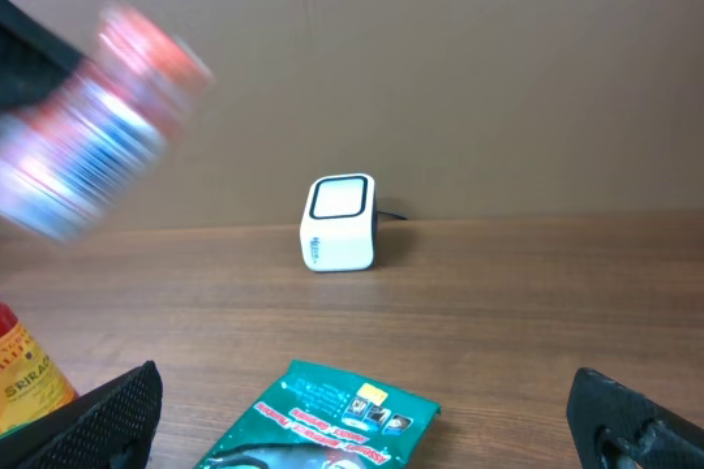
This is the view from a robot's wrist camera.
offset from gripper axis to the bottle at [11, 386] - 22.9 cm to the left, then 13.1 cm down
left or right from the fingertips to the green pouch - Left
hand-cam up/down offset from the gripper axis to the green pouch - 17.5 cm down
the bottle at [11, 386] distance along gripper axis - 13.1 cm
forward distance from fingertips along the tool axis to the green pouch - 14.5 cm
